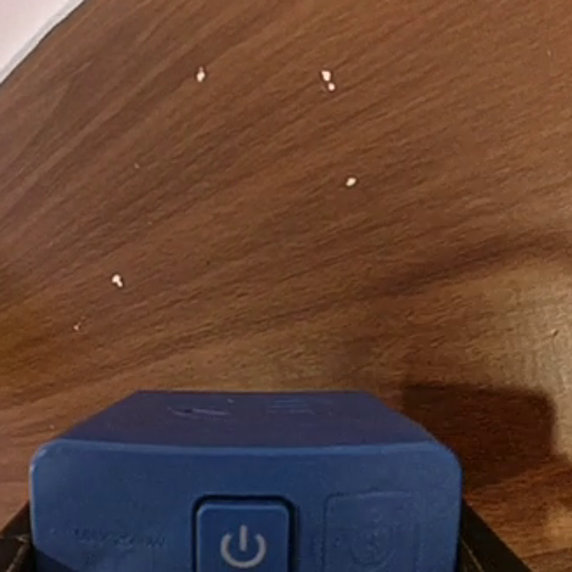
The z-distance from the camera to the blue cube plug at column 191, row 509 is 7.4 centimetres.
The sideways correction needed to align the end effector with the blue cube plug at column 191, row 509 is 0.7 centimetres to the left.
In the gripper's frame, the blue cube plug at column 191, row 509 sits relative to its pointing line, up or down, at 2.0 centimetres up.
